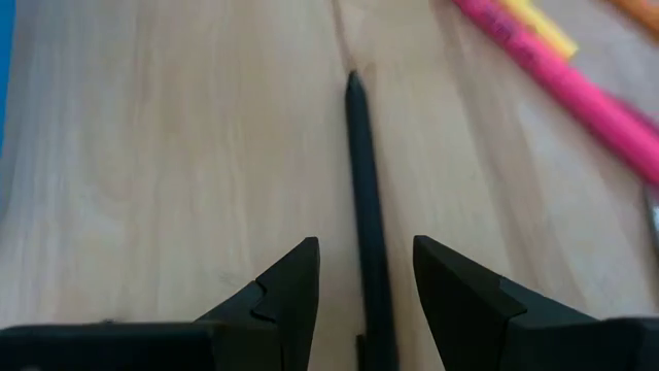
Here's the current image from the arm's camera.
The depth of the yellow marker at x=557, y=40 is 13.9cm.
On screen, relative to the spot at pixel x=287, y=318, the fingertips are higher.
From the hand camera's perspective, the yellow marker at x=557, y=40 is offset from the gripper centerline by 6.7cm up.
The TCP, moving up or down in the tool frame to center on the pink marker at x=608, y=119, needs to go 3.8cm up.
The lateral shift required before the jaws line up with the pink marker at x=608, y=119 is 9.4cm right.
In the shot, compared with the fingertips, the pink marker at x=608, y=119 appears higher.
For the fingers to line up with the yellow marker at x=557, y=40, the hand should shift 8.4cm right.
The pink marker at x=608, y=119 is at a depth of 12.5cm.
